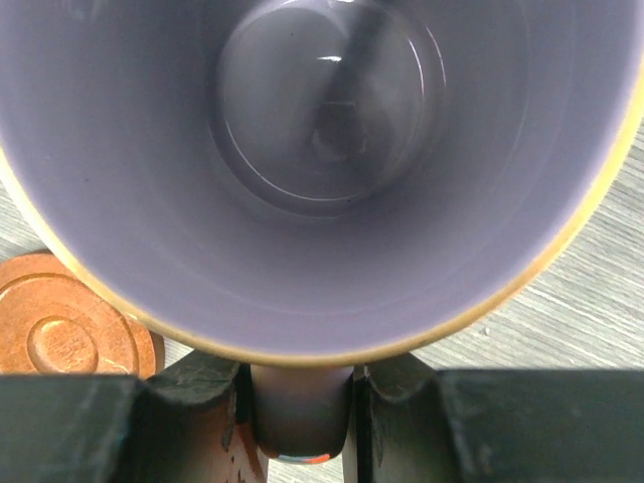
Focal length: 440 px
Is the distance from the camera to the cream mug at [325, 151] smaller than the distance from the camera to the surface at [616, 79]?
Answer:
no
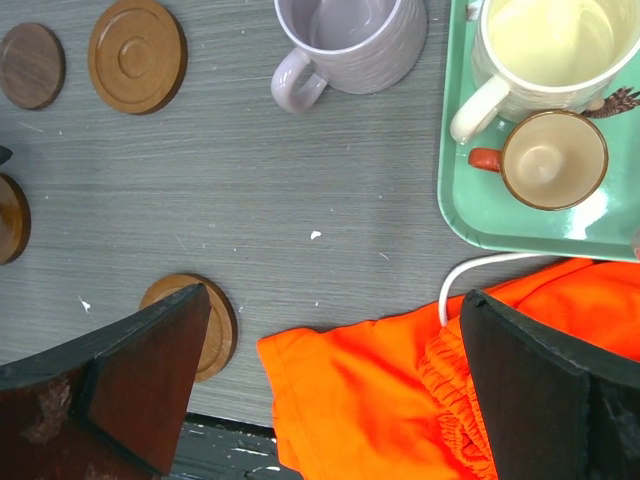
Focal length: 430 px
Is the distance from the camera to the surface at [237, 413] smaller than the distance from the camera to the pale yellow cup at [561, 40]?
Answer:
no
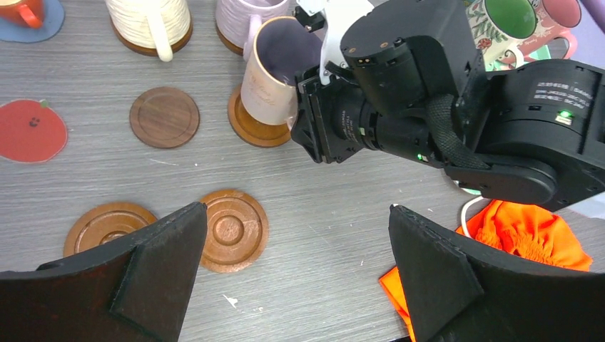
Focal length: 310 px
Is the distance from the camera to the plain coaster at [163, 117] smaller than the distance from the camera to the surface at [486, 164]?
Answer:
no
